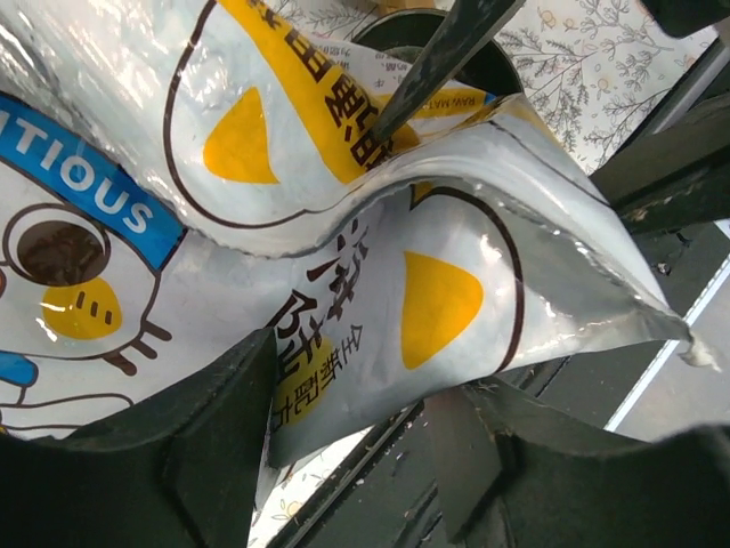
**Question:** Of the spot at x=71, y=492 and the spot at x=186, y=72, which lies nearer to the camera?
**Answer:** That's the spot at x=71, y=492.

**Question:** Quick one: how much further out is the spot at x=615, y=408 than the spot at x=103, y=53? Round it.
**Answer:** My estimate is 11 inches.

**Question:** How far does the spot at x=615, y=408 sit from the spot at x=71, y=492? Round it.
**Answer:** About 16 inches apart.

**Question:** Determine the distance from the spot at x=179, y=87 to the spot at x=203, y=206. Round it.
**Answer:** Around 1 inch, point to point.

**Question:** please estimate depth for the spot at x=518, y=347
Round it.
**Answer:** 3 inches, roughly.

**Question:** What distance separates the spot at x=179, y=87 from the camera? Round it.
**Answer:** 4 inches from the camera.

